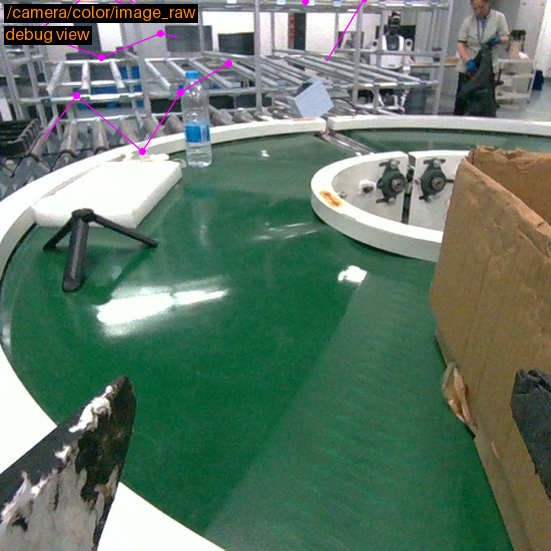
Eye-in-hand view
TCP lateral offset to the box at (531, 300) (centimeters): 14 right
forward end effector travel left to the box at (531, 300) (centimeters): 16
